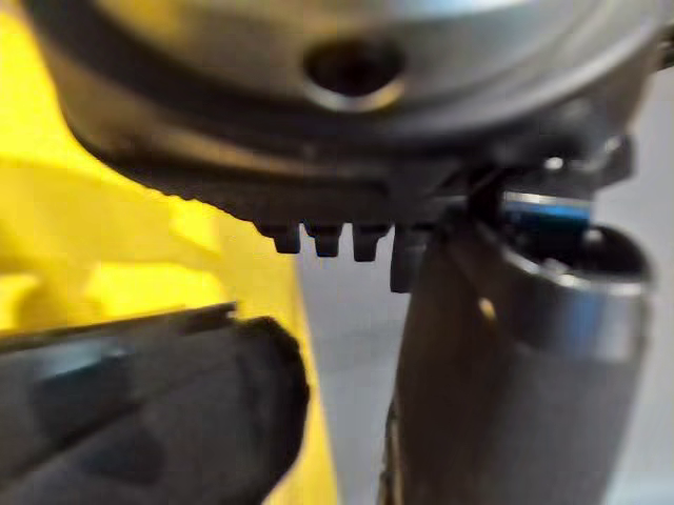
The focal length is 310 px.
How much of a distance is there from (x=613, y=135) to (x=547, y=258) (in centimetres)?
2.1

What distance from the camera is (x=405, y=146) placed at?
4.9 cm

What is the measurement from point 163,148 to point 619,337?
0.239 ft

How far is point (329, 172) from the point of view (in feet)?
0.175

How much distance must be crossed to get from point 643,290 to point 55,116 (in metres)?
0.256

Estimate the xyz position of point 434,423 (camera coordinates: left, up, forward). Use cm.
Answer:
(-1.6, -2.9, 6.0)

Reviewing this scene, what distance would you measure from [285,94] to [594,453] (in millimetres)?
68

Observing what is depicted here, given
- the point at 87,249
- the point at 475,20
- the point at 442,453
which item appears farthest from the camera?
the point at 87,249

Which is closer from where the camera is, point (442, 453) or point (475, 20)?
point (475, 20)

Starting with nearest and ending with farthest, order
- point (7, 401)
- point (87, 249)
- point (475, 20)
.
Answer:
point (475, 20) < point (7, 401) < point (87, 249)

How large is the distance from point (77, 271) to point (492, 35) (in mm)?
211

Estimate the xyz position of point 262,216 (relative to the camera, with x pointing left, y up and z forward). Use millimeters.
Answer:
(22, 14, 79)

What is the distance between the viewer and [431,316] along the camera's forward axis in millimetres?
60

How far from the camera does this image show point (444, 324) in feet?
0.187

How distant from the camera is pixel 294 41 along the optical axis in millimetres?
40

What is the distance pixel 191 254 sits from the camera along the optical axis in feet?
0.863

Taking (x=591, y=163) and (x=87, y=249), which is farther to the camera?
(x=87, y=249)

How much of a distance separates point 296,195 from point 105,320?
0.177 metres

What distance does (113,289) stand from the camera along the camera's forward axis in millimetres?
187

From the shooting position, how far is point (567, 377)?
44 millimetres

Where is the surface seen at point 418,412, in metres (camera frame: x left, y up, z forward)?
(-0.014, -0.029, 0.065)

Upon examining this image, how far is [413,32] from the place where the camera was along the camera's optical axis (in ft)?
0.126

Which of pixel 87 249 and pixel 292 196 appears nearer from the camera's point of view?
pixel 292 196
